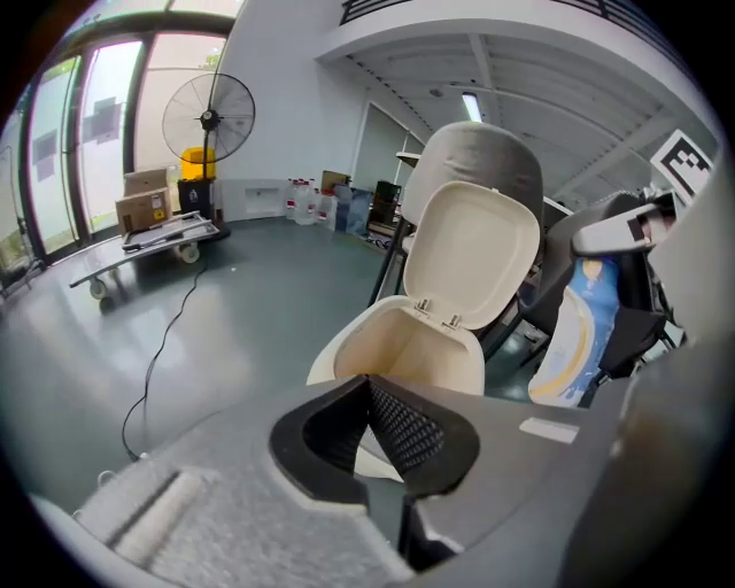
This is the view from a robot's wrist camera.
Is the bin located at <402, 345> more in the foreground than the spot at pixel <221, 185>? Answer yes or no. yes
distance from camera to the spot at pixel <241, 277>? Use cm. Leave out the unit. 92.4
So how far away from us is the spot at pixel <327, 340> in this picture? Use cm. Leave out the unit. 71.2
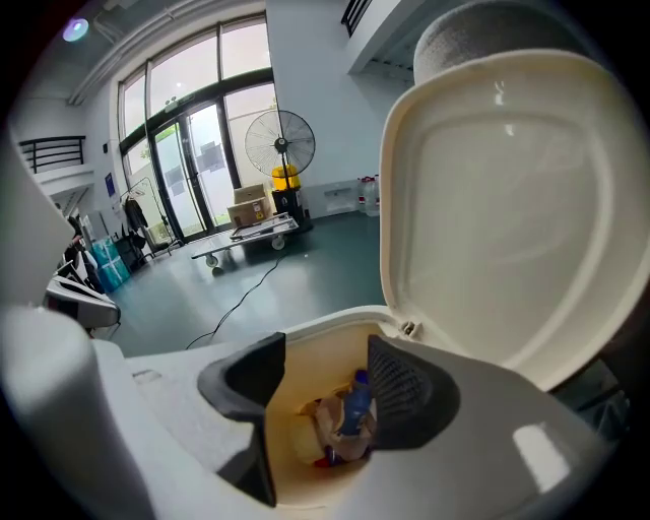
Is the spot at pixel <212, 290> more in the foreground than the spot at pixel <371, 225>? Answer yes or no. yes
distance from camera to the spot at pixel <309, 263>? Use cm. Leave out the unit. 118.6
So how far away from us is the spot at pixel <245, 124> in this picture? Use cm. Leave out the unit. 191.9
